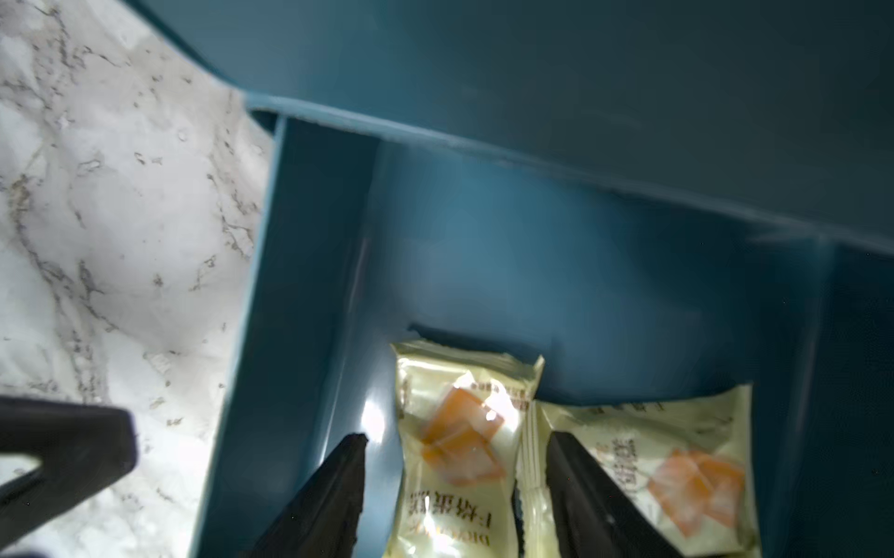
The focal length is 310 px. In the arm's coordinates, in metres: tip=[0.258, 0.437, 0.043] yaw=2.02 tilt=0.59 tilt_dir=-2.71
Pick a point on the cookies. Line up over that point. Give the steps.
Cookies: pixel (459, 424)
Spot straight below the gripper: (450, 451)
Gap right in the image ≈ 0.004 m
Gap up in the image ≈ 0.008 m
Image right, in the arm's axes = (cos(yaw), sin(yaw)) = (cos(2.02), sin(2.02)) = (-0.434, 0.901)
Image up, in the arm's axes = (-sin(yaw), cos(yaw)) = (-0.901, -0.434)
Move = gap right × image right + gap up × image up = 0.004 × (-0.434, 0.901) + 0.008 × (-0.901, -0.434) = (-0.009, 0.000) m
Target = tip + move = (0.258, 0.437) + (-0.009, 0.000) = (0.249, 0.437) m
Length of the move = √((-0.009)² + 0.000²) = 0.009 m
Lined up before the move (within 0.02 m)? 0.009 < 0.02, so yes
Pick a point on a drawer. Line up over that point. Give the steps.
Drawer: pixel (299, 270)
Spot straight below the gripper: (450, 451)
Gap right in the image ≈ -0.042 m
Gap up in the image ≈ 0.050 m
Image right, in the arm's axes = (cos(yaw), sin(yaw)) = (cos(2.02), sin(2.02)) = (-0.434, 0.901)
Image up, in the arm's axes = (-sin(yaw), cos(yaw)) = (-0.901, -0.434)
Move = gap right × image right + gap up × image up = -0.042 × (-0.434, 0.901) + 0.050 × (-0.901, -0.434) = (-0.027, -0.060) m
Target = tip + move = (0.258, 0.437) + (-0.027, -0.060) = (0.231, 0.377) m
Length of the move = √((-0.027)² + (-0.060)²) = 0.066 m
Lined up before the move (within 0.02 m)? 0.066 ≥ 0.02, so no
